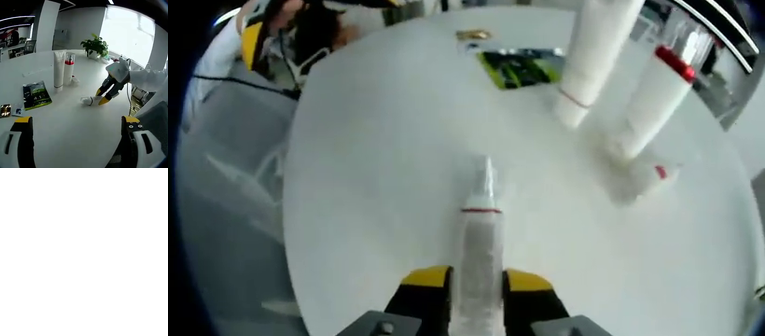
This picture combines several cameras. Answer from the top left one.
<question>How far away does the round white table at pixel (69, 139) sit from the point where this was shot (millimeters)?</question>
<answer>It's about 169 millimeters away.</answer>
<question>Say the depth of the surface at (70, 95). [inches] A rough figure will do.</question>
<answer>About 13 inches.</answer>
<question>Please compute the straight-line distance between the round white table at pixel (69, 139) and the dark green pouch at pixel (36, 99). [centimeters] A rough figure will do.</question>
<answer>Around 20 centimeters.</answer>
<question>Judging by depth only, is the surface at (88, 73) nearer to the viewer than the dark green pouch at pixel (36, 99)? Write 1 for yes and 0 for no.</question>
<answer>0</answer>
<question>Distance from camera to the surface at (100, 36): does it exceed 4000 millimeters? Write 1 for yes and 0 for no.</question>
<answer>0</answer>
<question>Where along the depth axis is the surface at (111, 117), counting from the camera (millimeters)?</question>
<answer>Somewhere near 271 millimeters.</answer>
